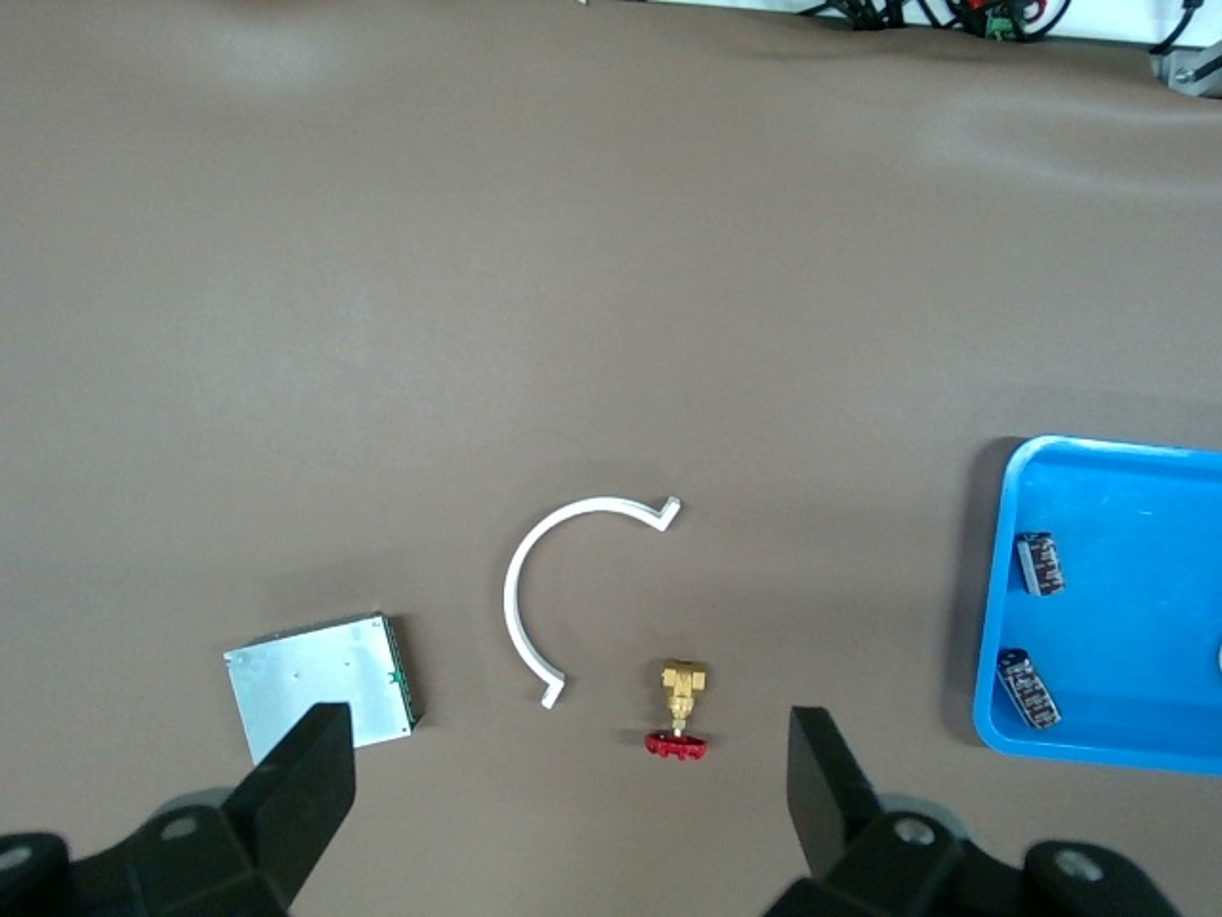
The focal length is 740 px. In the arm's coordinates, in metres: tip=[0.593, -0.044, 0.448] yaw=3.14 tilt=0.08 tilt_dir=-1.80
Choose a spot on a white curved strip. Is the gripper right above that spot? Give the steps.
White curved strip: pixel (659, 520)
Going straight down, the gripper lands at: (596, 536)
Gap right in the image ≈ 0.050 m
Gap up in the image ≈ 0.013 m
Image right, in the arm's axes = (cos(yaw), sin(yaw)) = (cos(3.14), sin(3.14)) = (-1.000, 0.002)
Image up, in the arm's axes = (-sin(yaw), cos(yaw)) = (-0.002, -1.000)
Move = gap right × image right + gap up × image up = 0.050 × (-1.000, 0.002) + 0.013 × (-0.002, -1.000) = (-0.050, -0.013) m
New position = tip + move = (0.593, -0.044) + (-0.050, -0.013) = (0.543, -0.057) m
Distance to move = √((-0.050)² + (-0.013)²) = 0.052 m
Lined up (within 0.02 m)? 0.052 ≥ 0.02, so no
